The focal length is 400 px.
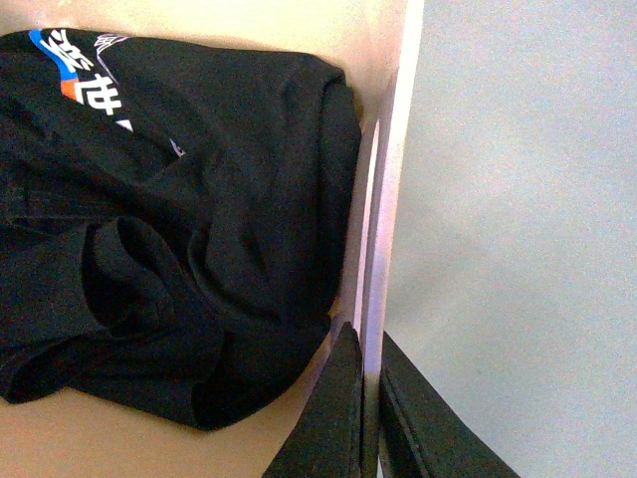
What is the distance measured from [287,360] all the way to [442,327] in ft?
0.58

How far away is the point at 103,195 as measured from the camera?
0.27 m

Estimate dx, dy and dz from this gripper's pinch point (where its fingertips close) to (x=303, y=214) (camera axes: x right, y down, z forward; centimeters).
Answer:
(-1.6, -3.8, 10.5)

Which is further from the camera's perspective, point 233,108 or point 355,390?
point 233,108

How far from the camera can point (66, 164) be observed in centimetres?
27.5

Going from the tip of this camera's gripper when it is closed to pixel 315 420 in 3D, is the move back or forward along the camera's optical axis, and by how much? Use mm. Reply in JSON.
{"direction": "back", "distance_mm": 32}

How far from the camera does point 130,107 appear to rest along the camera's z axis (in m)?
0.27

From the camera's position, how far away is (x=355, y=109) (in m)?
0.22

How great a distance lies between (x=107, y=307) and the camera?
0.812 feet

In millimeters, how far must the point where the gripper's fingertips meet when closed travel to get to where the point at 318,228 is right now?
117

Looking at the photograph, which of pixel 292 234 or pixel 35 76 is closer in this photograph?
pixel 292 234

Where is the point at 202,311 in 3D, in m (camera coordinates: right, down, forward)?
(-0.074, 0.043, 0.253)

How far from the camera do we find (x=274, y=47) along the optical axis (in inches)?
8.85

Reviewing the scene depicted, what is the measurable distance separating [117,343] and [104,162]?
0.12 m

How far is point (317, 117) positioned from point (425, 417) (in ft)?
0.56

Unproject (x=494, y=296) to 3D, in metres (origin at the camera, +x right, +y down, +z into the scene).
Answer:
(0.161, 0.048, 0.362)

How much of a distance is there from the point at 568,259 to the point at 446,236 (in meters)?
0.12

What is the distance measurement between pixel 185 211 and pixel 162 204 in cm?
1.7

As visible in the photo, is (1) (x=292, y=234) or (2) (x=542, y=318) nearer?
(1) (x=292, y=234)

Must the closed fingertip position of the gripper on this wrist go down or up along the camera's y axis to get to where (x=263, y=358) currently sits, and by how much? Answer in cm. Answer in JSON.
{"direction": "down", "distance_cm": 5.0}

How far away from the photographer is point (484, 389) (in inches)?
14.08

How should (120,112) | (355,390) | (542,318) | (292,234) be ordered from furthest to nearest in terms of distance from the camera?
(542,318)
(120,112)
(292,234)
(355,390)

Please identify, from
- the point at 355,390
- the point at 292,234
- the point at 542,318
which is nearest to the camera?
the point at 355,390

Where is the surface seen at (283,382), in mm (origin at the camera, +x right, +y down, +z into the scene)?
(-22, 87, 248)

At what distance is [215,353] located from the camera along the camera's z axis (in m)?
0.25

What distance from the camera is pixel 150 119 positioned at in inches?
10.30

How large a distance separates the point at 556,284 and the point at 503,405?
0.12m
